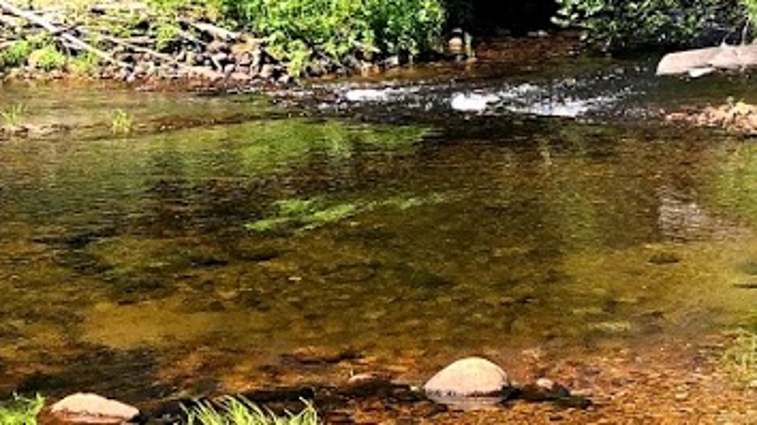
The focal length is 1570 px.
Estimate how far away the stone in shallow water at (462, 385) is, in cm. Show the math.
Edges: (422, 393), (513, 382)
True size ≈ 36.5 cm
Size in pixels = sqrt((513 - 422)^2 + (393 - 382)^2) = 92 px
Depth = focal length * true size / size in pixels = 1570 * 36.5 / 92 = 622.9 cm
